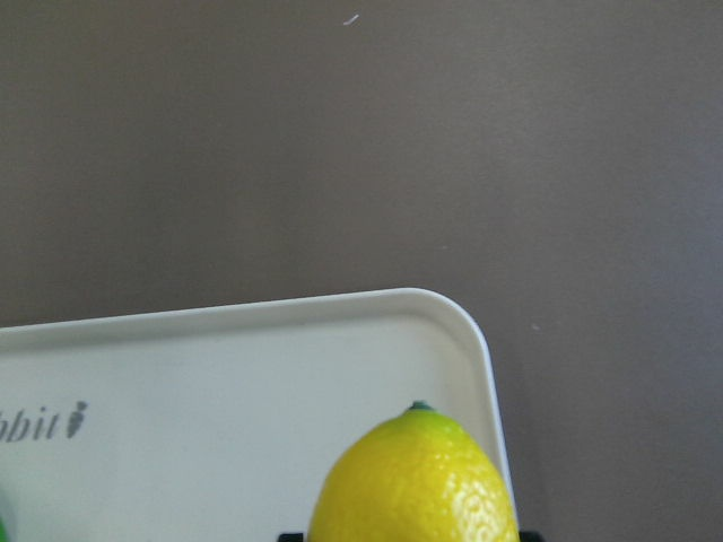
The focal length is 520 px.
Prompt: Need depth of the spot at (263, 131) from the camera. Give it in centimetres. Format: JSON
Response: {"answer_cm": 28.5}

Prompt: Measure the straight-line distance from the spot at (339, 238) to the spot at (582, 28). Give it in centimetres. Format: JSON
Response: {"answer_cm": 17.7}

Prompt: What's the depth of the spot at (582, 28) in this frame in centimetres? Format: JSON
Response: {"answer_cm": 28.5}

